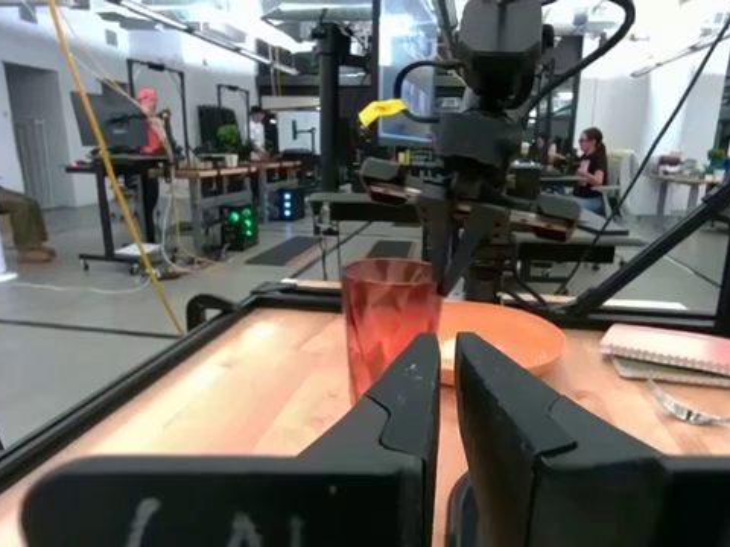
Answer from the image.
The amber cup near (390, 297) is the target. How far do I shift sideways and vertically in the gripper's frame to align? 1.8 cm left, then 8.6 cm down
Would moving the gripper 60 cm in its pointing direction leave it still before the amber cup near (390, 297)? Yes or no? no
